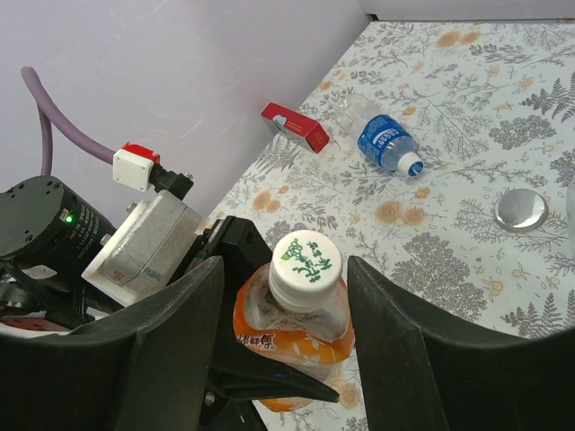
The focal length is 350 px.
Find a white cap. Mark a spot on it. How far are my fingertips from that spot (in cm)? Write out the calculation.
Where the fingertips would meet: pixel (284, 264), depth ~ 14.9 cm
White cap: pixel (306, 267), depth ~ 14.3 cm
Ahead = object depth - fingertip depth = 14.3 - 14.9 = -0.6 cm
Right of the fingertips ~ 0.9 cm
Down from the fingertips ~ 0.0 cm
Straight-line distance = sqrt(ahead**2 + right**2 + down**2) = sqrt((-0.6)**2 + 0.9**2 + 0.0**2) = 1.1 cm
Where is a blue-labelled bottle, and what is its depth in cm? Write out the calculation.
Position in the image: (384, 141)
Opposite edges: (364, 152), (396, 120)
Apparent span = sqrt((396 - 364)**2 + (152 - 120)**2) = 45 px
Actual span ~ 6.5 cm
Depth = focal length * actual span / apparent span = 350 * 6.5 / 45 = 50.6 cm
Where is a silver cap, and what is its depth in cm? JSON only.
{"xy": [522, 210], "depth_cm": 40.1}
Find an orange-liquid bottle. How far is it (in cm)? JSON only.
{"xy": [292, 319], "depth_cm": 17.5}
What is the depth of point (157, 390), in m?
0.07
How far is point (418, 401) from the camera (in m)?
0.07
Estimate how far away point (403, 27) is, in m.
0.72
